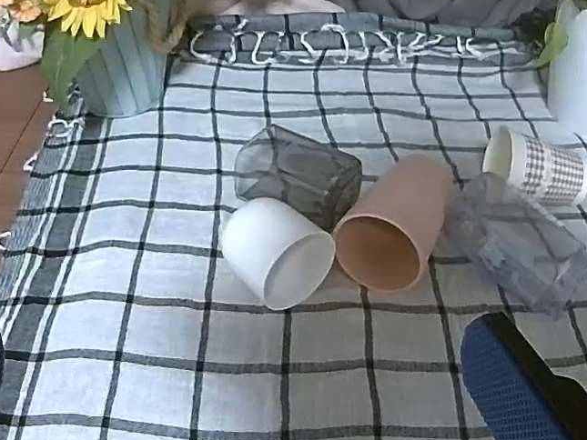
The distance of the white cup at (271, 245) from the pink cup at (412, 221) is about 10.3cm.
In reality, the white cup at (271, 245) is 8.4cm wide.
The pink cup at (412, 221) sits 38.2cm from the camera.
